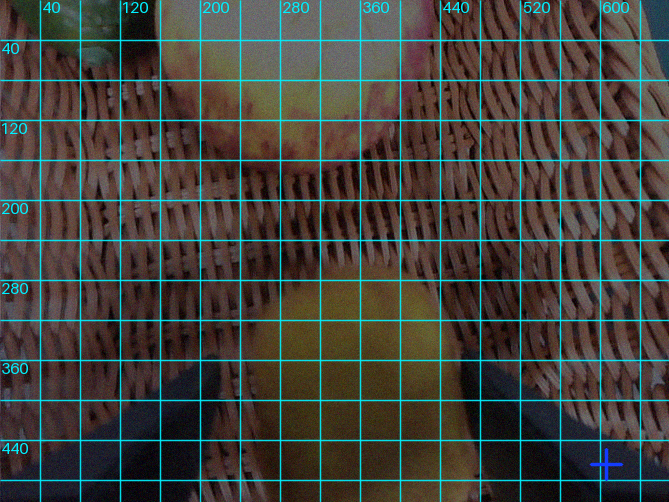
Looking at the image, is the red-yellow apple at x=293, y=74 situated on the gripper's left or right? left
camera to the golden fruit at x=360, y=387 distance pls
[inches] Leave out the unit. 4.1
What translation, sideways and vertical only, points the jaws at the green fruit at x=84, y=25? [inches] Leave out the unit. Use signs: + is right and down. [-2.9, -3.3]
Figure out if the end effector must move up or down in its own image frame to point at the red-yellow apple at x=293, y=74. up
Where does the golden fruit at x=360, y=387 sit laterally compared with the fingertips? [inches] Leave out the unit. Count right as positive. 0.1
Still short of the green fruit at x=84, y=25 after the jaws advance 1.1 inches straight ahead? yes
